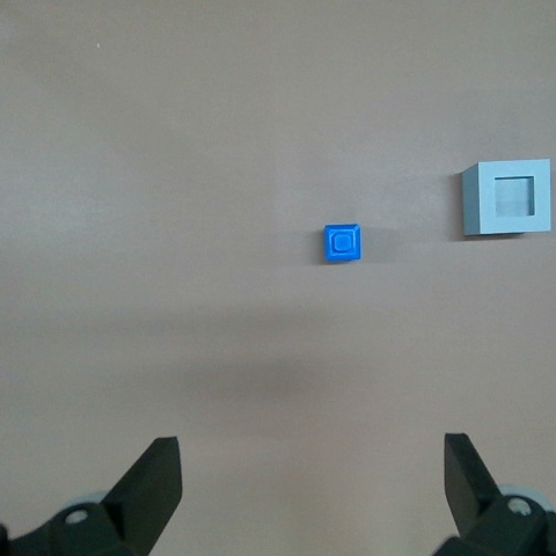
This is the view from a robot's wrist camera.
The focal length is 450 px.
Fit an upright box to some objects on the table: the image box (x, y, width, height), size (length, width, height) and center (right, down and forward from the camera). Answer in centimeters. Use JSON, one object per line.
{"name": "small blue cube", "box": [462, 159, 89, 76], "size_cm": [9.8, 9.0, 7.8], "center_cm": [29.7, -10.5, 56.4]}

